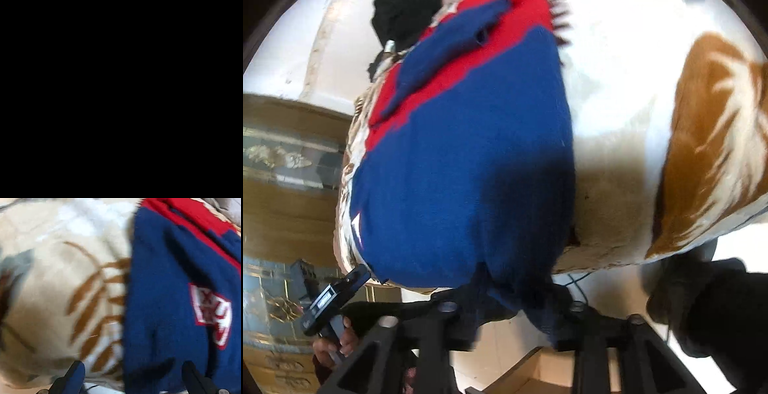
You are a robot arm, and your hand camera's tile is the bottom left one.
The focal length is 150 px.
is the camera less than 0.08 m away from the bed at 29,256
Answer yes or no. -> No
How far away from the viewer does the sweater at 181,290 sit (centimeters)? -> 13.4 cm
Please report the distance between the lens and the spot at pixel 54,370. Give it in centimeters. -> 12.0 cm
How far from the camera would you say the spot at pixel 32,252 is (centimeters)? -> 11.1 cm
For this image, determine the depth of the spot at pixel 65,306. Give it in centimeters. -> 10.6 cm
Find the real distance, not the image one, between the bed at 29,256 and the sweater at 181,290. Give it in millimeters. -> 140 mm
